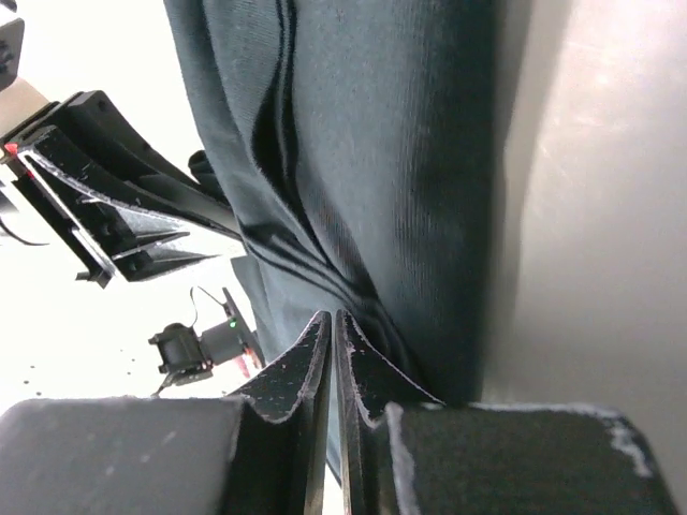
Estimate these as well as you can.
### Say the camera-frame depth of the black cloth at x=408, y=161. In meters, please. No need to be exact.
0.08 m

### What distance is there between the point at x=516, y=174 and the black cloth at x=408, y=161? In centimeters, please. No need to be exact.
2 cm

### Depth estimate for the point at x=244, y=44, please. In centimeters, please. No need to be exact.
11 cm

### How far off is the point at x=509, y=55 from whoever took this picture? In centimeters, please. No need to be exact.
7 cm

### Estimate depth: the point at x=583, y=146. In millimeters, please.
62 mm

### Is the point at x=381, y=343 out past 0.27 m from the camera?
No

